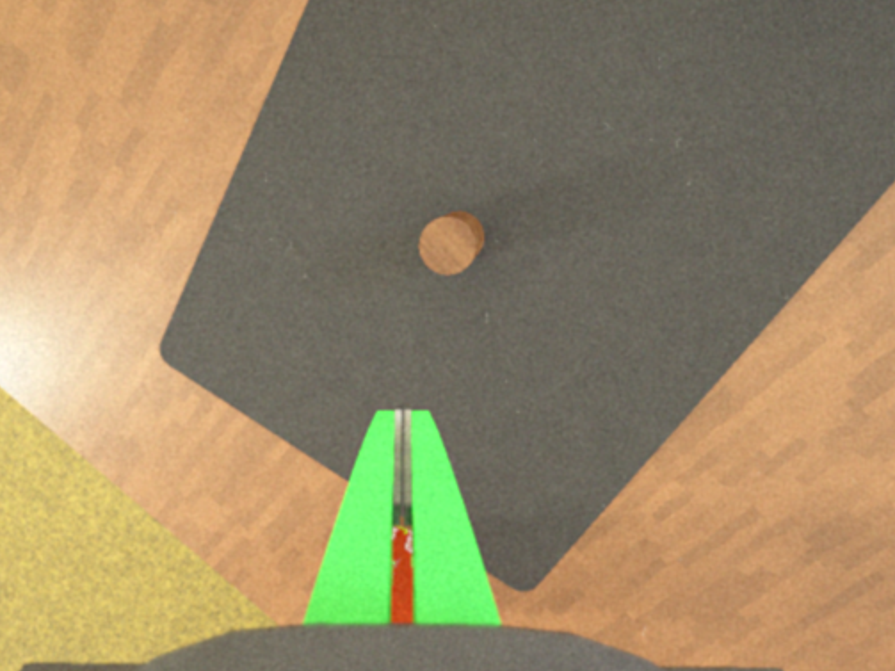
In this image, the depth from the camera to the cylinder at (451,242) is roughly 29.7 cm.
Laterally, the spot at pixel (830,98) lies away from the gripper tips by 19.8 cm right.
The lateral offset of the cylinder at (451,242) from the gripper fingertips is 2.3 cm right.
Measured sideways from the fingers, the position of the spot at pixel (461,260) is 2.9 cm right.
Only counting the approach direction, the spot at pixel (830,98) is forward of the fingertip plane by 20.0 cm.
